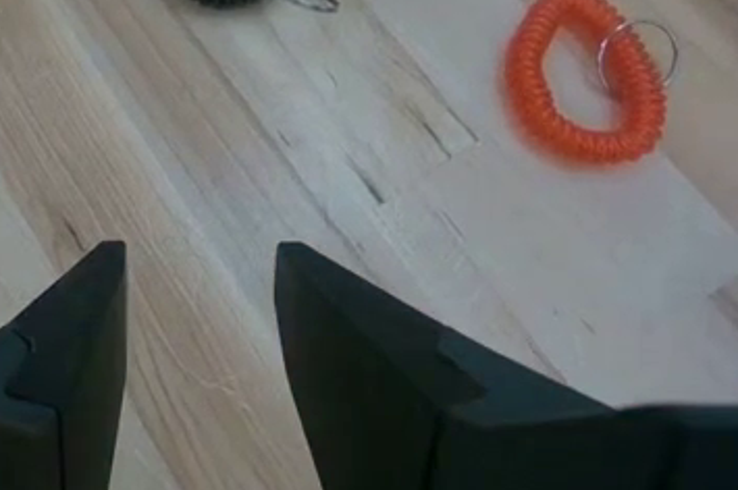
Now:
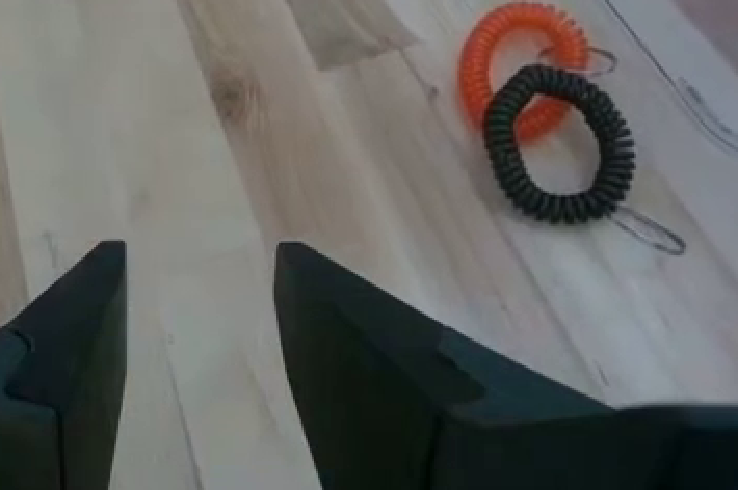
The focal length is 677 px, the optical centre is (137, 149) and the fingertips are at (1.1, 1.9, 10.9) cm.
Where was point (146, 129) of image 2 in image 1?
out of view
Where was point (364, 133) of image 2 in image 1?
out of view
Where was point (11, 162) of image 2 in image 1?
out of view
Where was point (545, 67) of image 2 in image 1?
out of view
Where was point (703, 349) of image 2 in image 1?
[364, 96]
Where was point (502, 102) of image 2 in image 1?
out of view
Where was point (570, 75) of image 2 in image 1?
out of view
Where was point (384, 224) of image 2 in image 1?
[71, 43]
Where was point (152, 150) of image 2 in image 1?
out of view
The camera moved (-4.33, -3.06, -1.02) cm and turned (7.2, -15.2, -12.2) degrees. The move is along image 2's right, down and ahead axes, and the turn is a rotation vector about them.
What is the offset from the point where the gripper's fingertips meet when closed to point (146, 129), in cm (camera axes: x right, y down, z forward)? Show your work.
Match in image 1: out of view, so can't triangulate
Depth by eye ~ 27.2 cm
Right of the camera = (x - centre x) * depth / focal length = (146 - 137) * 27.2 / 677 = 0.4 cm
Down from the camera = (y - centre y) * depth / focal length = (129 - 149) * 27.2 / 677 = -0.8 cm
Offset = (right, down, depth) - fingertips = (0.4, -0.8, 27.2) - (1.1, 1.9, 10.9) = (-0.7, -2.7, 16.3) cm
Between the fingers? no
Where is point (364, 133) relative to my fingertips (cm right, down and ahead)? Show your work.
Match in image 1: out of view, so can't triangulate
Depth by eye ~ 25.2 cm
Right of the camera = (x - centre x) * depth / focal length = (364 - 137) * 25.2 / 677 = 8.4 cm
Down from the camera = (y - centre y) * depth / focal length = (133 - 149) * 25.2 / 677 = -0.6 cm
Offset = (right, down, depth) - fingertips = (8.4, -0.6, 25.2) - (1.1, 1.9, 10.9) = (7.3, -2.5, 14.3) cm
Between the fingers? no
